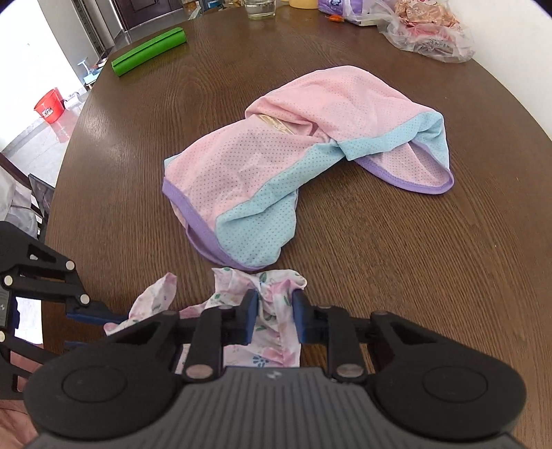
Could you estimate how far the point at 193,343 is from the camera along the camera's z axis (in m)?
0.07

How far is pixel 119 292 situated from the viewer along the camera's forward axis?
19.1cm

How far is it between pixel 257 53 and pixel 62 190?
34.8 centimetres

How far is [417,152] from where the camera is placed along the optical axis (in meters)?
0.21

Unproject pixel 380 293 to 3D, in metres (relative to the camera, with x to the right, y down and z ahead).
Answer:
(0.076, 0.043, 0.174)

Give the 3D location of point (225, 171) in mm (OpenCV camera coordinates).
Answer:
(-38, -48, 191)

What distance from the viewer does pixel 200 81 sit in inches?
12.12

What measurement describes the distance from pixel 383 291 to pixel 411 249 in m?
0.04

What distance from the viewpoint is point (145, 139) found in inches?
10.52

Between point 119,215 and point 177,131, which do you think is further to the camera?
point 177,131

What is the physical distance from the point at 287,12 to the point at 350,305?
60.4 centimetres

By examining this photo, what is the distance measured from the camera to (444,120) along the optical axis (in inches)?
9.57

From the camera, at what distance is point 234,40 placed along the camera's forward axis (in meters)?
0.36

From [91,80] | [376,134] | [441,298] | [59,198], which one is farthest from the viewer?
[91,80]

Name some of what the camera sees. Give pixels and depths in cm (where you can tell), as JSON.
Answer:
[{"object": "mesh garment", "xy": [293, 162]}, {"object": "green roll", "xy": [148, 52], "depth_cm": 36.2}]

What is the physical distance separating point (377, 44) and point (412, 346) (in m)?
0.47

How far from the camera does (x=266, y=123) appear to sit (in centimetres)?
20.2

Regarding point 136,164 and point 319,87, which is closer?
point 319,87
